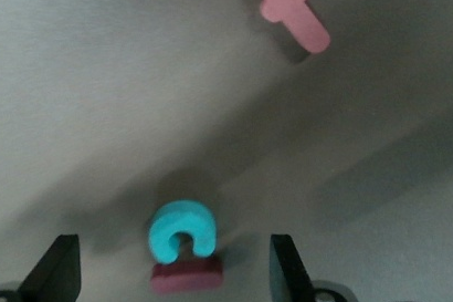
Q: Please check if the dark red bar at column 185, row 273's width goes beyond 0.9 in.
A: no
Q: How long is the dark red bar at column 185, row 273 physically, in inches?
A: 1.1
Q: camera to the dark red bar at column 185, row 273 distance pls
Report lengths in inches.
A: 6.4
